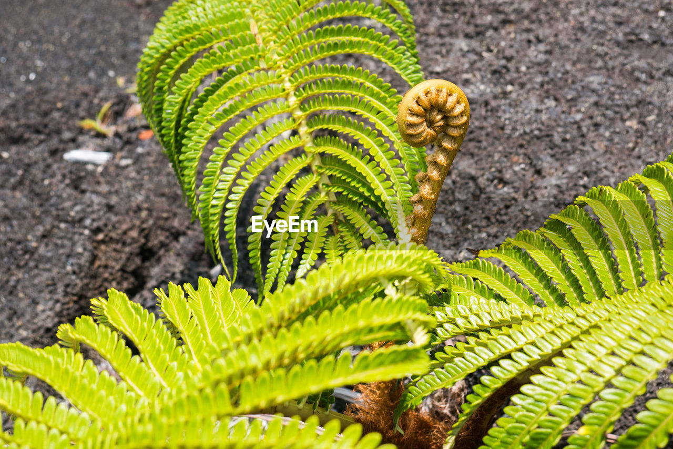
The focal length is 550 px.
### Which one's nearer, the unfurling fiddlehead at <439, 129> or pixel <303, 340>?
Closer: pixel <303, 340>

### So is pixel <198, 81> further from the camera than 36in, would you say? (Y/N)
N

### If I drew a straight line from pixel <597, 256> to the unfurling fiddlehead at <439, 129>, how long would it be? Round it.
It's about 7in.

